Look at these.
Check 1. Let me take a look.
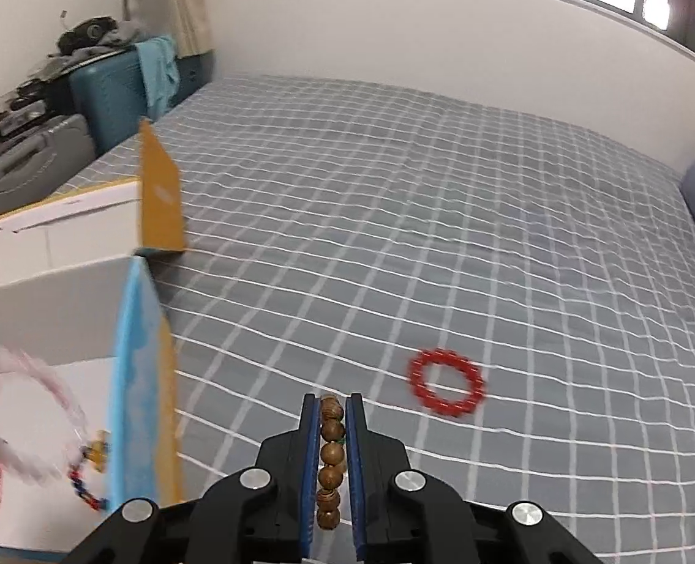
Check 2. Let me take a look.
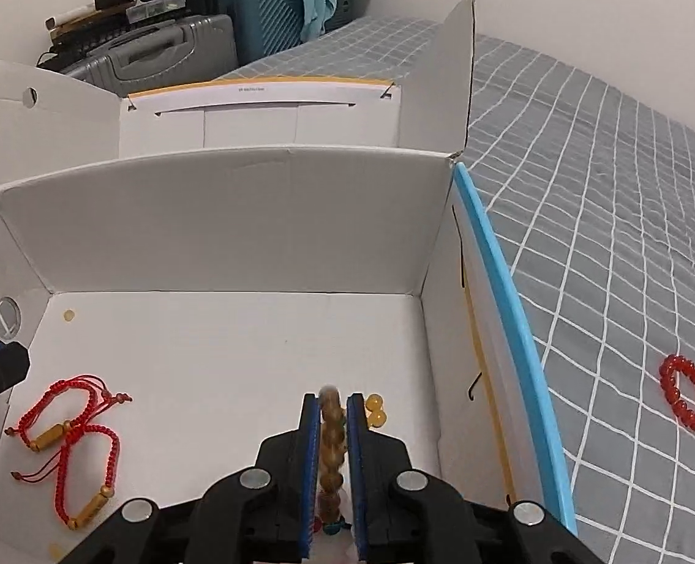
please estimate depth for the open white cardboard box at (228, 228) 23.2 centimetres
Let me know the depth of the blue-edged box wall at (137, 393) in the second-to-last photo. 21.0 centimetres
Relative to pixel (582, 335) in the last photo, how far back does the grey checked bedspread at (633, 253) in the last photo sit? 9.0 centimetres
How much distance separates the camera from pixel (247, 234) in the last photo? 23.6 centimetres
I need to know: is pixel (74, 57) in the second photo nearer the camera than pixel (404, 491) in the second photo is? nope
